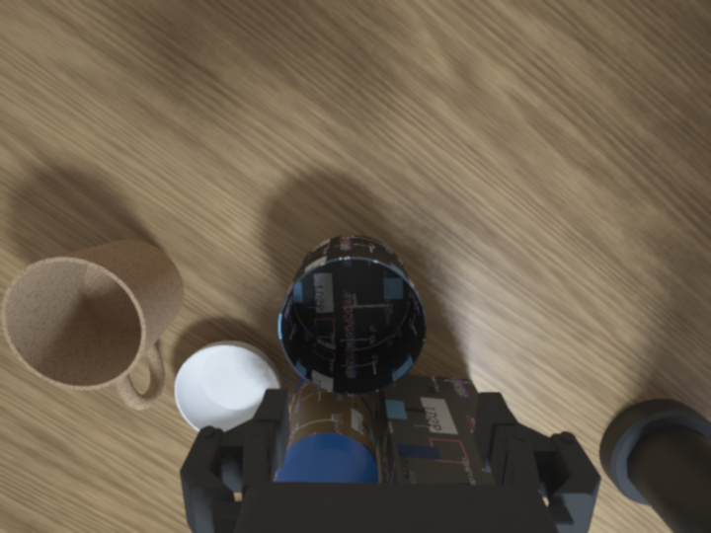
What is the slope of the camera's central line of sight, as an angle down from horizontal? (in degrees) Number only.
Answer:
76
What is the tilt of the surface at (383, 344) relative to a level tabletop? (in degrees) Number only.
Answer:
89
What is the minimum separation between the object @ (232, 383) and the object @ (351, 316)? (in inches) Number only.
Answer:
1.3
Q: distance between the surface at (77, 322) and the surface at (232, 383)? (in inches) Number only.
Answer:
4.7
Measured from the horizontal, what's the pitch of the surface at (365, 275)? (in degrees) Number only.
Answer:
0
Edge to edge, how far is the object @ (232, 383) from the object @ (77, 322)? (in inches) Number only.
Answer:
0.3
